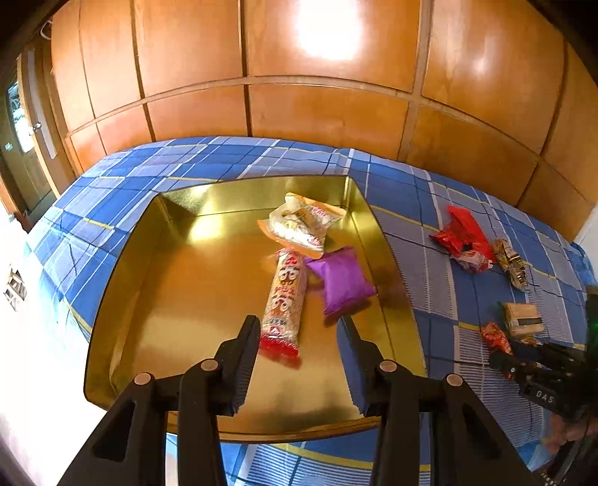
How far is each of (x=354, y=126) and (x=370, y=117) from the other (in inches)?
1.73

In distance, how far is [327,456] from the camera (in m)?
0.13

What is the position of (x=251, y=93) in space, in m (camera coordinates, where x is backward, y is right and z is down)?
(-0.435, -0.109, -0.400)

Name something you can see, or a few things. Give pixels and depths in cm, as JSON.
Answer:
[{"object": "gold tray", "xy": [123, 258], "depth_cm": 20.2}]

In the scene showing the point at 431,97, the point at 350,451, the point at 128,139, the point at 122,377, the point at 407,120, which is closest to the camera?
the point at 350,451

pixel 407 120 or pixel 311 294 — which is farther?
pixel 407 120

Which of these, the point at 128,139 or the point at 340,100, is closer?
the point at 340,100

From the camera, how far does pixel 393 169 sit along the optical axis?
40.6 centimetres

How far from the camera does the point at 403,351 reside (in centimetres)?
16.2

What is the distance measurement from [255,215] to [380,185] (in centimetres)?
22.0

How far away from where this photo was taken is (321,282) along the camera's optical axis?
238mm

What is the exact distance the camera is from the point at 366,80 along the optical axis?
35.1 centimetres

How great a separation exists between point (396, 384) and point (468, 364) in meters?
0.19

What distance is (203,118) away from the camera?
20.03 inches

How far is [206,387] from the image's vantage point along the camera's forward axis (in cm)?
6.3

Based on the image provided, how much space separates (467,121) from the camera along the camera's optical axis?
1.078 ft

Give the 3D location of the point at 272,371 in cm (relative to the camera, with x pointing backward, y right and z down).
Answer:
(-18.2, -2.1, 9.5)

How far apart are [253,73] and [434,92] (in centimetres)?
40.2
